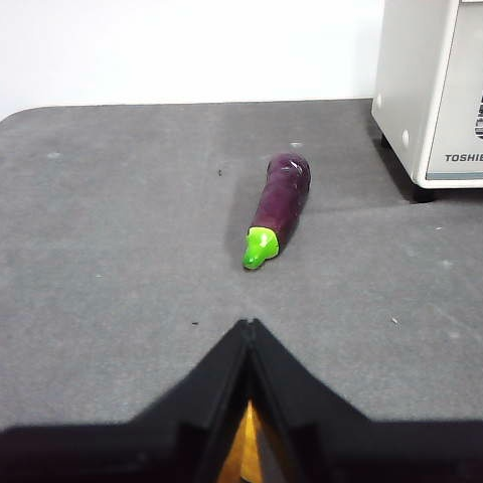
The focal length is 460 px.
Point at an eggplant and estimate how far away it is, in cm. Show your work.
Pixel: (280, 204)
Edges: (257, 207), (298, 219)
Apparent span = √((298 - 257)² + (219 - 207)²) = 43 px
Real span ≈ 3.9 cm
Distance from the camera = focal length · real span / apparent span = 460 · 3.9 / 43 = 41.7 cm
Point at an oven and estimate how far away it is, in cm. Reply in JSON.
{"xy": [482, 91], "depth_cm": 36.5}
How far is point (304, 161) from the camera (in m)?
0.455
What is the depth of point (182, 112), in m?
0.720
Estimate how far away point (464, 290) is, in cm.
32.9
